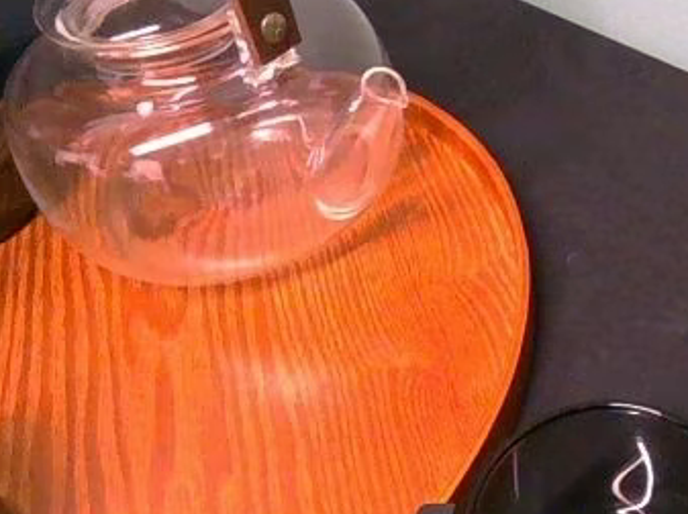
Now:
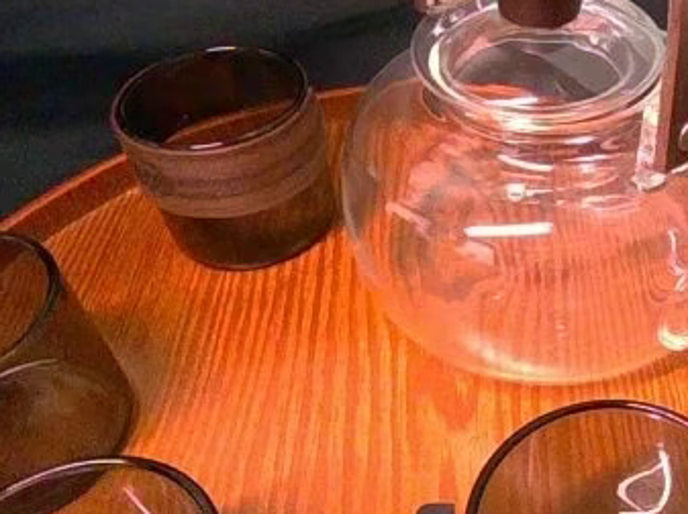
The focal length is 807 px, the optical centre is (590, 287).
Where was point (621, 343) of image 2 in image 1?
[290, 223]
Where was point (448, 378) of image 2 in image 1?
[158, 297]
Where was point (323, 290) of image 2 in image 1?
[36, 261]
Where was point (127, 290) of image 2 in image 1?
out of view
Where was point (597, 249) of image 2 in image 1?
[240, 146]
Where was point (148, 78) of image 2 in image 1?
out of view
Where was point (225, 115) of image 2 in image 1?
out of view
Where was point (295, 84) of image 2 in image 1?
out of view
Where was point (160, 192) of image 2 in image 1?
out of view
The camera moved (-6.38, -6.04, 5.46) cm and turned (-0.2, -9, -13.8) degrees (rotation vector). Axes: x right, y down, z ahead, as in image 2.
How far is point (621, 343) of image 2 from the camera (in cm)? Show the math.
Match in image 1: (290, 223)
Lens distortion: small
Corrected for the turn = (290, 223) rotated by (0.2, 9, 13.8) degrees = (449, 171)
Disparity in x = 449 - 621 = -172 px
Pixels from centre = 449 - 590 = -141 px
Depth = (focal length · move right - pixels from centre · move ahead) / disparity = (807 · (-6.38) - (-141) · 5.46) / (-172) = (-5148.66 - (-769.86)) / (-172) = -4378.8 / (-172) = 25.5 cm
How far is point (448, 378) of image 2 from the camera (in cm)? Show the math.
Match in image 1: (158, 297)
Lens distortion: small
Corrected for the turn = (158, 297) rotated by (0.2, 9, 13.8) degrees = (318, 212)
Disparity in y = 212 - 378 = -166 px
Pixels from centre = 212 - 287 = -75 px
Depth = (focal length · move down - pixels from centre · move ahead) / disparity = (807 · (-6.04) - (-75) · 5.46) / (-166) = (-4874.28 - (-409.5)) / (-166) = -4464.78 / (-166) = 26.9 cm
